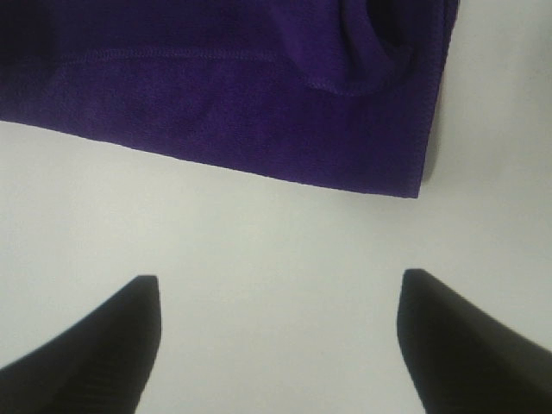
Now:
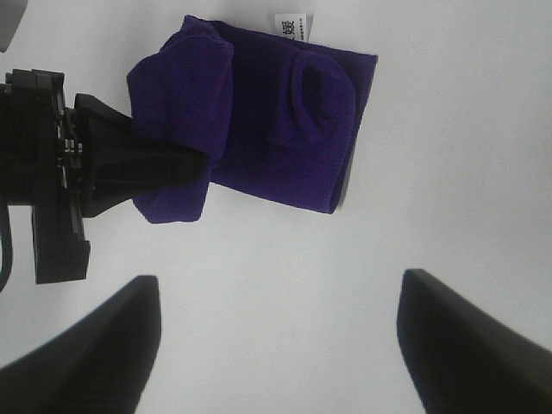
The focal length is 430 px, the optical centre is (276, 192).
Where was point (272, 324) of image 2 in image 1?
[211, 327]
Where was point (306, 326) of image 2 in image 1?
[252, 329]
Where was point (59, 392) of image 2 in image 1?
on the gripper
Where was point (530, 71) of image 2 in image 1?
out of view
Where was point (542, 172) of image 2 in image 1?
out of view
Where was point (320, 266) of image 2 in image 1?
[267, 258]
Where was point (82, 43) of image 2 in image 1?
out of view
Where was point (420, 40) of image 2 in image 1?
out of view
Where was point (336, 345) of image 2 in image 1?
[289, 352]
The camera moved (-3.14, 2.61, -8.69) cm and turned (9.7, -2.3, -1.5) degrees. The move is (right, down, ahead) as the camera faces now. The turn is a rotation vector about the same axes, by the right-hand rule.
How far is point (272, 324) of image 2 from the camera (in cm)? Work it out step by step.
In image 1: (211, 327)
Lens distortion: small
Corrected for the turn = (211, 327) rotated by (-9.7, 2.3, 1.5) degrees = (220, 410)
Parallax in y = 410 − 324 = 86 px
Pixels from centre = 410 − 192 = 218 px
Depth = (focal length × move down − pixels from centre × move ahead) / parallax = (430 × 2.61 − 218 × (-8.69)) / 86 = (1122.3 − (-1894.42)) / 86 = 3016.72 / 86 = 35.1 cm
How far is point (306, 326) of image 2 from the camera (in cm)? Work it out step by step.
In image 1: (252, 329)
Lens distortion: small
Corrected for the turn = (252, 329) rotated by (-9.7, 2.3, 1.5) degrees = (263, 414)
Parallax in y = 414 − 326 = 88 px
Pixels from centre = 414 − 192 = 222 px
Depth = (focal length × move down − pixels from centre × move ahead) / parallax = (430 × 2.61 − 222 × (-8.69)) / 88 = (1122.3 − (-1929.18)) / 88 = 3051.48 / 88 = 34.7 cm
